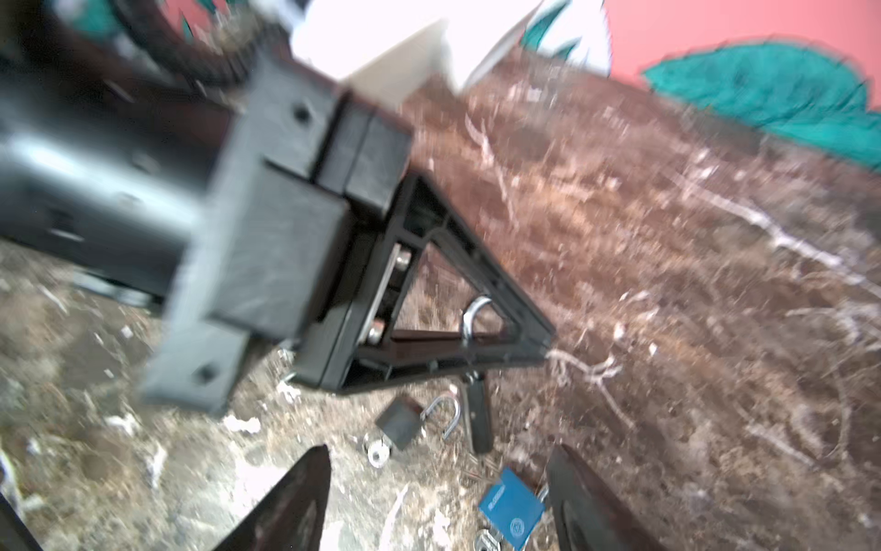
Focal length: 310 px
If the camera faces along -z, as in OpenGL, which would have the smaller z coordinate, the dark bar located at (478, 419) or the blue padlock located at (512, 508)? the blue padlock
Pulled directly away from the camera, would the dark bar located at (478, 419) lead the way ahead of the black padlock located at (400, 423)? no
